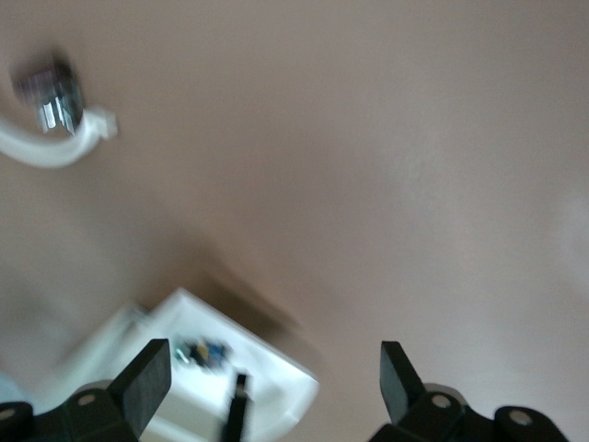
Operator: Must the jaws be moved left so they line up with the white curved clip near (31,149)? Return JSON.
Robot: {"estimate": true}
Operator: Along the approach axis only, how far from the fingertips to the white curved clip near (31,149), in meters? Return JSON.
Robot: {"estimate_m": 0.286}
